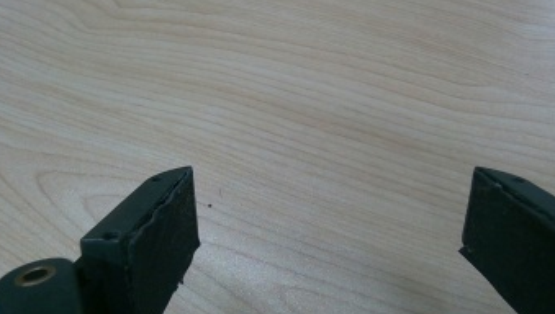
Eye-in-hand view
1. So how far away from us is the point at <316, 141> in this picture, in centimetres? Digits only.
15.8
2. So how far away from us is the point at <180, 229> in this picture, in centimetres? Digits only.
8.7
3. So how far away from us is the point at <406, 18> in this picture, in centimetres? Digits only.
20.5
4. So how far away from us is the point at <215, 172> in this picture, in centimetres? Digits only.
15.3
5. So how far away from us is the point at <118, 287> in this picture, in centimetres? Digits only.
6.5
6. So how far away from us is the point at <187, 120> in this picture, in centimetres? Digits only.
17.1
